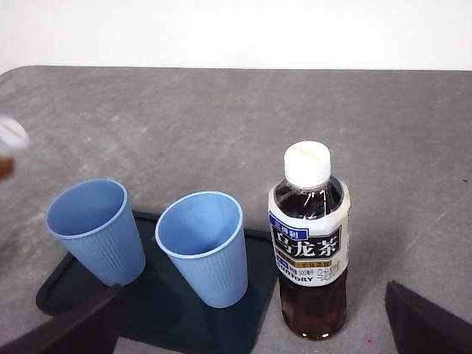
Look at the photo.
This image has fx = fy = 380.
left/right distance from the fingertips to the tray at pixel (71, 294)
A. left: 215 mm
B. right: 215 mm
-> A.
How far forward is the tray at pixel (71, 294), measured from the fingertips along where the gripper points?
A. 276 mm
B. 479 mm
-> A.
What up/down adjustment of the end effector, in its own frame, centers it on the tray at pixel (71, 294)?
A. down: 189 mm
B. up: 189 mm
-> A.
